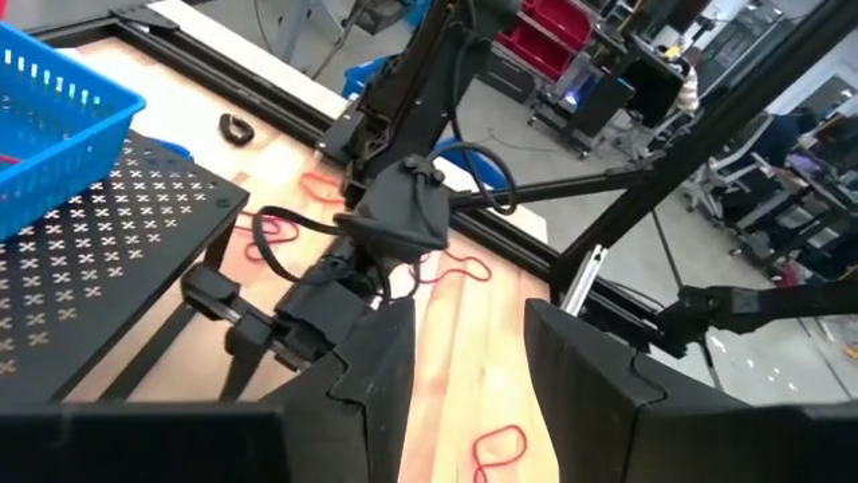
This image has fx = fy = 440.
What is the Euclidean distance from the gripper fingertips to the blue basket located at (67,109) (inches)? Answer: 11.4 inches.
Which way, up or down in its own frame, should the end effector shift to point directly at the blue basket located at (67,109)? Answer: Up.
